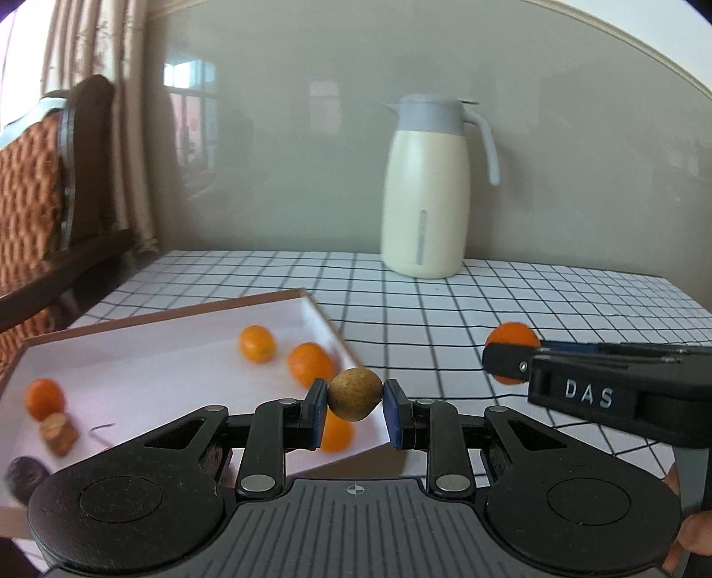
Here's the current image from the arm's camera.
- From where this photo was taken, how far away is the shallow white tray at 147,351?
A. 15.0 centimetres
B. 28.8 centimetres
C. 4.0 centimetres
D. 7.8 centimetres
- B
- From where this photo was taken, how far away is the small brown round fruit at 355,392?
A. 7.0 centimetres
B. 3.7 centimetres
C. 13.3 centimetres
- C
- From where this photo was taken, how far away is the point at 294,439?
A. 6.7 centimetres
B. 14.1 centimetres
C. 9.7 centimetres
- C
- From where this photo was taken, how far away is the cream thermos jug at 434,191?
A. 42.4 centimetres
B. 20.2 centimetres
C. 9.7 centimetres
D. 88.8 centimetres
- A
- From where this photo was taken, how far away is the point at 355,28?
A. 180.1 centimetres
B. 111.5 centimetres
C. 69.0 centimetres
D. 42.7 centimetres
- D
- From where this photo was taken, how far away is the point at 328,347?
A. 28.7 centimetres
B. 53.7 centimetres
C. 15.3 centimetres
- A
